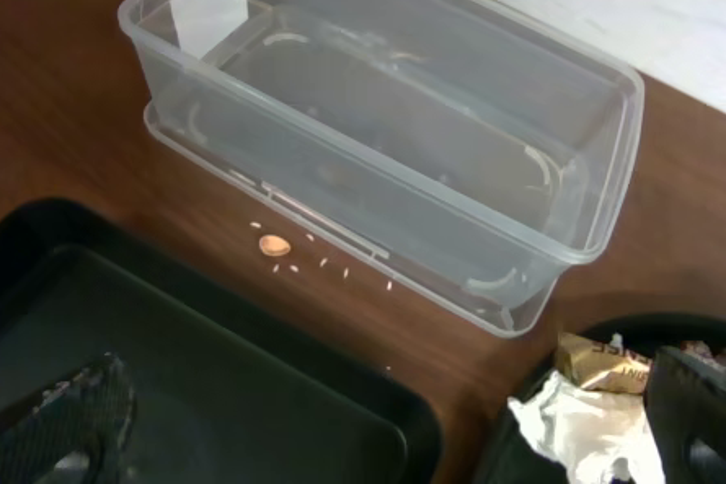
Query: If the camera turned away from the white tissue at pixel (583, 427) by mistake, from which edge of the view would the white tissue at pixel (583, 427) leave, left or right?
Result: right
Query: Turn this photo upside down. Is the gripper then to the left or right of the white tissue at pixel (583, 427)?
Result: right
